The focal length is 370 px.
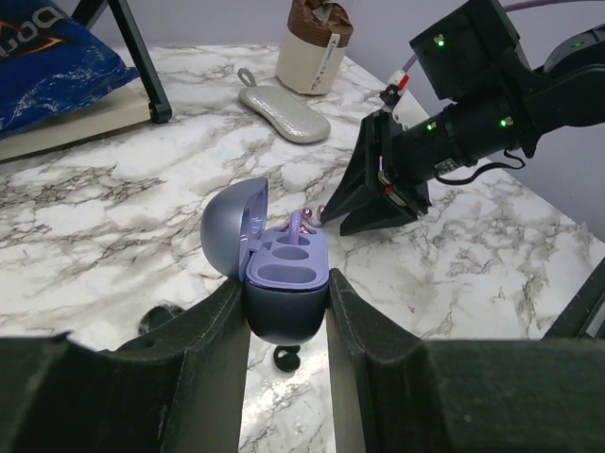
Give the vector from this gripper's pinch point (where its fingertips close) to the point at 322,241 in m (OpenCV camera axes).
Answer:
(0.014, -0.015, 0.001)

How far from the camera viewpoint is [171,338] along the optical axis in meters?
0.079

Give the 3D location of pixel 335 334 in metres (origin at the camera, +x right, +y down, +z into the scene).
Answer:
(0.008, 0.029, 0.103)

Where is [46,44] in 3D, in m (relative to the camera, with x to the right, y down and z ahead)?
(-0.262, -0.189, 0.371)

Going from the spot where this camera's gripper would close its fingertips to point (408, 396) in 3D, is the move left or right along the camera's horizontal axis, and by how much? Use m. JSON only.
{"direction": "right", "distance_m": 0.019}

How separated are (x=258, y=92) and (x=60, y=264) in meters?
0.383

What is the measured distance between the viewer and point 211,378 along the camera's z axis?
3.33 inches

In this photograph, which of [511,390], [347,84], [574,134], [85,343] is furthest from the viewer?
[347,84]

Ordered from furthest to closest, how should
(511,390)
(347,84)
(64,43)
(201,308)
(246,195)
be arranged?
(347,84) > (64,43) > (246,195) > (201,308) > (511,390)

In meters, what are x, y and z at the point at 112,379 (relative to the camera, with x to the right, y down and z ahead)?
(-0.024, 0.019, 0.046)

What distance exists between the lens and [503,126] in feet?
0.985

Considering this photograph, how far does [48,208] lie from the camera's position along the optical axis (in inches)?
13.63

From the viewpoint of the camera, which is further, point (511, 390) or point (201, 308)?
point (201, 308)

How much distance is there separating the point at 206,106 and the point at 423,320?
416mm

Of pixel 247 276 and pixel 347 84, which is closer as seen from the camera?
pixel 247 276

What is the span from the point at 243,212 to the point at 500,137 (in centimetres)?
27.4

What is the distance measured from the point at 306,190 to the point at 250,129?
5.38 inches

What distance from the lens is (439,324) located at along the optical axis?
1.244 ft

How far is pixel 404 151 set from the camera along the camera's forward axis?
35.6cm

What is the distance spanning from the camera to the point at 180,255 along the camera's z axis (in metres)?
0.351

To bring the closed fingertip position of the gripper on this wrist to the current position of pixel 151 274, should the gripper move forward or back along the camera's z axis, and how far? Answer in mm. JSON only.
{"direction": "forward", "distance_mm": 180}

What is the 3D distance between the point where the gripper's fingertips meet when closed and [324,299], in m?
0.031

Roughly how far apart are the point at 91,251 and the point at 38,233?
49 mm

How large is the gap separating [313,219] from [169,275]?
0.176 metres

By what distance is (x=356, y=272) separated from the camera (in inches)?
15.66

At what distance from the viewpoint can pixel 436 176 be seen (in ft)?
1.173

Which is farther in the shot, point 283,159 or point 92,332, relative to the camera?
point 283,159
